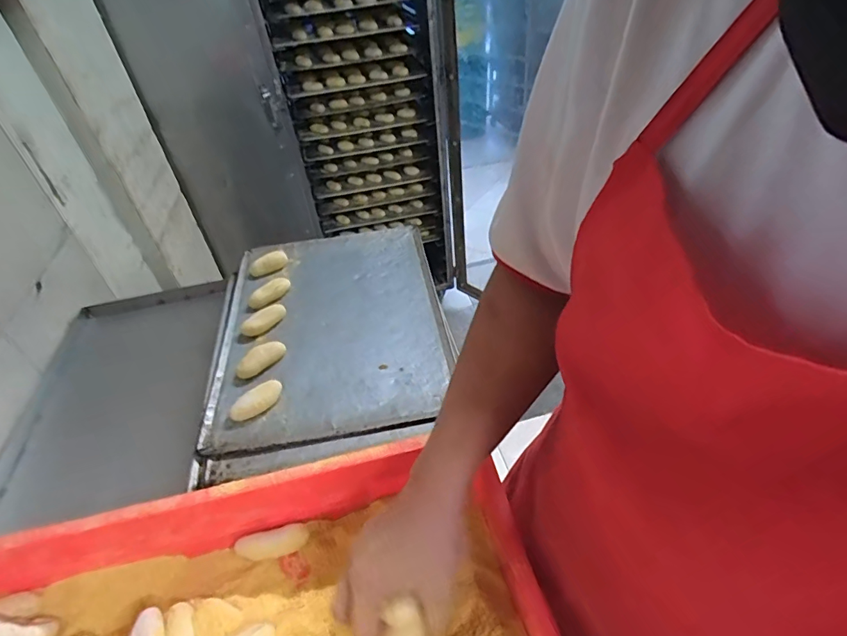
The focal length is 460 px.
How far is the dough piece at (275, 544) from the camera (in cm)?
51.0
